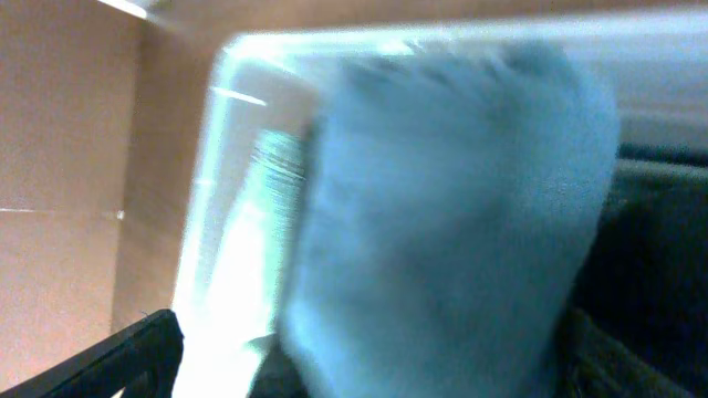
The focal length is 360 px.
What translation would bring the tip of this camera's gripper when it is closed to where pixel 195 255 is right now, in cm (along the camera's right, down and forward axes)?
(-10.1, 0.3, 13.7)

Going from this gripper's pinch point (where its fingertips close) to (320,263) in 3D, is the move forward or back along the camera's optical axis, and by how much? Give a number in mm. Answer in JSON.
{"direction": "forward", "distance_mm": 31}

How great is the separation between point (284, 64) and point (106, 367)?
0.17m

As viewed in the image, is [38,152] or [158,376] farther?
[38,152]

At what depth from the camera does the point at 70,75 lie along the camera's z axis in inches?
26.53

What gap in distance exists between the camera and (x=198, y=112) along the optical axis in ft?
1.77

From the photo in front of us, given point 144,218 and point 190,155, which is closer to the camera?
point 190,155

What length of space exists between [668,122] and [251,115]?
229 millimetres

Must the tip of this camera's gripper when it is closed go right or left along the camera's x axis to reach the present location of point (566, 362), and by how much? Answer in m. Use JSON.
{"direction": "right", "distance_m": 0.049}

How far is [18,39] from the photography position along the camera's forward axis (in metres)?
0.62

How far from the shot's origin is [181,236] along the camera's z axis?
0.55 metres

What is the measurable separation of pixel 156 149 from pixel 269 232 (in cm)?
53.5

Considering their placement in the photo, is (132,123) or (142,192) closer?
(142,192)

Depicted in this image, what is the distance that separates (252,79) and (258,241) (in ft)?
0.33

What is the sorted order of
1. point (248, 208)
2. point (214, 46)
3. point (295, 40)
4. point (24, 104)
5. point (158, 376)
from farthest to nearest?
point (24, 104) → point (214, 46) → point (248, 208) → point (295, 40) → point (158, 376)

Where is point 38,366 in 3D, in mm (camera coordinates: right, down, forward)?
(-595, 322, 678)

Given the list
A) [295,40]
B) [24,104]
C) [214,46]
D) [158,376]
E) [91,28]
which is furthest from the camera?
[91,28]

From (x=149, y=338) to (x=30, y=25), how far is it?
0.83 metres

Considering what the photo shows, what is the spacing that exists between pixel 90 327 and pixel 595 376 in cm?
91.7

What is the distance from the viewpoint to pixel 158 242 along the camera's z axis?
61.0cm

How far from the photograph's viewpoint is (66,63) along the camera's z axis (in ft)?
2.19

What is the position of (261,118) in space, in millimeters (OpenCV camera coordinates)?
(-58, -51, 233)

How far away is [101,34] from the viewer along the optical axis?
0.70 m

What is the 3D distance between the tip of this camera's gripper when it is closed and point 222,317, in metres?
0.18

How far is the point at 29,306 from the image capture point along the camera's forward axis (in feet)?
2.16

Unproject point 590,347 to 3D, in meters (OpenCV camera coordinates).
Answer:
(0.049, 0.031, 0.072)

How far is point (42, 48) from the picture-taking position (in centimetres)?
64.1
